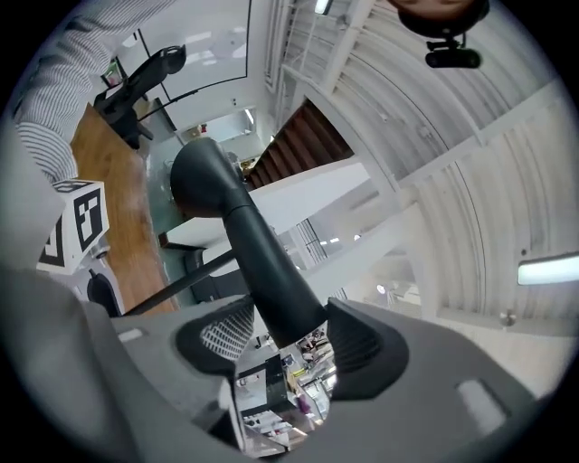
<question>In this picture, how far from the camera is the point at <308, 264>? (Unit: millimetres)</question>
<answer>Maybe 6747 mm.</answer>
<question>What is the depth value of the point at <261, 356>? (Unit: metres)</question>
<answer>Maybe 1.855 m.</answer>
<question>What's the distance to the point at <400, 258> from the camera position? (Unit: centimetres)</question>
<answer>I'd say 457.1 cm.</answer>
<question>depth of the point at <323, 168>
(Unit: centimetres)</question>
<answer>It's about 136.9 cm away.</answer>
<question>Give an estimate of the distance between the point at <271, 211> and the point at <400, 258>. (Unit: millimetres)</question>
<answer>Best guess: 5573 mm.</answer>
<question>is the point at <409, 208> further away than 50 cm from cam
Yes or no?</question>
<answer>yes</answer>
